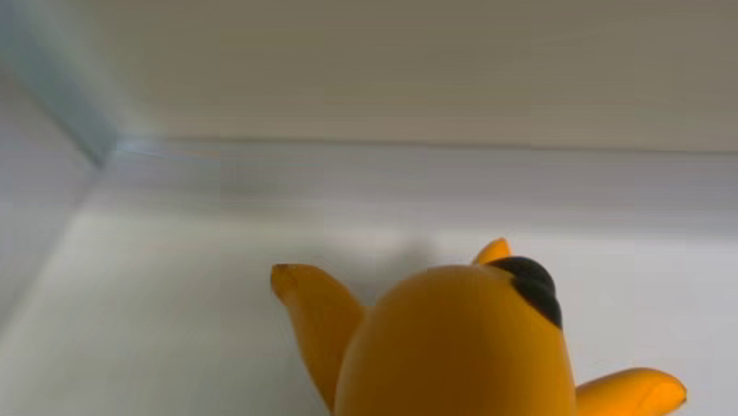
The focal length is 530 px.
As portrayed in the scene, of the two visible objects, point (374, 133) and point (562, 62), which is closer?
point (562, 62)

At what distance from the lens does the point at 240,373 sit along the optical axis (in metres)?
0.244

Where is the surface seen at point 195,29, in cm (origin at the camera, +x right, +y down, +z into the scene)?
(-8.5, -8.8, 27.3)

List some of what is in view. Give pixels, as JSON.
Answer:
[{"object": "orange toy", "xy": [457, 381]}]

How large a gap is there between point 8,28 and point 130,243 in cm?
12.3

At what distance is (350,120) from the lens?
0.302 m

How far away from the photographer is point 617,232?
0.252m

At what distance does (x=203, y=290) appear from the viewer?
10.85 inches

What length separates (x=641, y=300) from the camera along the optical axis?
228 millimetres

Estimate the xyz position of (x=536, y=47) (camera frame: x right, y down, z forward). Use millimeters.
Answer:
(78, -74, 241)

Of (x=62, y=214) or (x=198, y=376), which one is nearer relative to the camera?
(x=198, y=376)

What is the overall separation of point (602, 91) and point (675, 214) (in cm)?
7.2

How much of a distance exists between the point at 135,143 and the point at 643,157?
12.11 inches

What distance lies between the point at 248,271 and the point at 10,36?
0.171 metres

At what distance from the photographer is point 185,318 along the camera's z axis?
267 millimetres

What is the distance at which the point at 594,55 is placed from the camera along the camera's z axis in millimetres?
238

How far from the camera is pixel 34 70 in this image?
30.3 cm
